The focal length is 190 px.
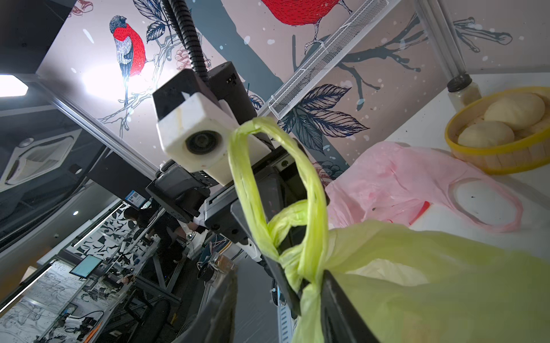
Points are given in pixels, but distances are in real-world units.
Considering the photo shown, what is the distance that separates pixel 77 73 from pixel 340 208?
2.977 feet

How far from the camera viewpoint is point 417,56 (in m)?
0.66

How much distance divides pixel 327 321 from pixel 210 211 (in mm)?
126

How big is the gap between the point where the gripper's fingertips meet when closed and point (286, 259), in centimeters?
2.0

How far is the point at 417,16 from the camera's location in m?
0.61

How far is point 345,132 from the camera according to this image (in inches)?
29.35

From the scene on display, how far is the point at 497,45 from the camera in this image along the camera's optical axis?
1.727ft

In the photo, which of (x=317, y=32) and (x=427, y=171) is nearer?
(x=427, y=171)

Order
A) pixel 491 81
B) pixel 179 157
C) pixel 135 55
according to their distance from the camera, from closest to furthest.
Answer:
pixel 179 157, pixel 491 81, pixel 135 55

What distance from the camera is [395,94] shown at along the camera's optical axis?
70.0 centimetres

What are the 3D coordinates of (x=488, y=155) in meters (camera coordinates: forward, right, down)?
(0.362, 0.400, -0.024)

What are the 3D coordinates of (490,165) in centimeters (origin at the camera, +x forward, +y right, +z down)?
(37.3, 41.6, -0.6)

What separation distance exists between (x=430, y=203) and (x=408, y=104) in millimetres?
436

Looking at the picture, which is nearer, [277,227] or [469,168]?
[277,227]

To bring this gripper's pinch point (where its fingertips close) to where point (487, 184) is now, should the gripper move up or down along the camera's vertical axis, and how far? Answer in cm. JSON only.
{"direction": "up", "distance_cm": 2.3}

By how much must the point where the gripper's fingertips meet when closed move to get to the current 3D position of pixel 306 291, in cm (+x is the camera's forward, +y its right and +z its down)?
(0.6, 1.6, 1.0)

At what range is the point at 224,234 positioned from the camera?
0.19m

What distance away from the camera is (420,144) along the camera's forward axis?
56.2 centimetres

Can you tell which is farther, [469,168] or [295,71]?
[295,71]

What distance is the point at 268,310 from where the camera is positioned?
0.56 meters

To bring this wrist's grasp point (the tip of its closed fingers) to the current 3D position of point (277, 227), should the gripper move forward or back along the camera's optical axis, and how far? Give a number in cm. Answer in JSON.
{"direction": "forward", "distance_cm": 2.6}

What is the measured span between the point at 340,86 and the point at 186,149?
690 millimetres

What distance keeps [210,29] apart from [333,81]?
428 mm

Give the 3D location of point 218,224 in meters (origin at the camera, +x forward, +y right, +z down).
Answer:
(0.177, -0.053, 0.047)

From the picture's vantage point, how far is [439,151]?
0.50m

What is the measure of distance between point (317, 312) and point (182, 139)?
104 mm

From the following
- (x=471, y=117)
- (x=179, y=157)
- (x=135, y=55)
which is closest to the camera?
(x=179, y=157)
